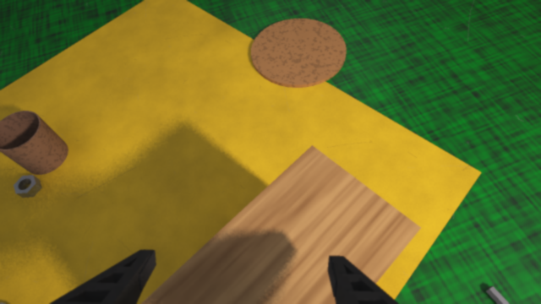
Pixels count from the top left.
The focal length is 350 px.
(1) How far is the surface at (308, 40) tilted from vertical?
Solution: Around 90 degrees
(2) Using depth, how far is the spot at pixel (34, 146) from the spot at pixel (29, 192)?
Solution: Around 1.5 in
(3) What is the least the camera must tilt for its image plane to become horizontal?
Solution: Around 32 degrees
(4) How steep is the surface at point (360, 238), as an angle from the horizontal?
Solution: Around 0 degrees
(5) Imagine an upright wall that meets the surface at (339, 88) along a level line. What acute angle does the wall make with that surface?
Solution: Around 88 degrees
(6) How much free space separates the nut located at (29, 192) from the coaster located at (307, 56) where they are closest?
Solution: Around 8.4 in
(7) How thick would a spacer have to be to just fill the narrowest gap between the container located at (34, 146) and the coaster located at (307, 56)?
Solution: Around 7.3 in
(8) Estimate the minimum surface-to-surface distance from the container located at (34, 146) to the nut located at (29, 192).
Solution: Around 0.2 in
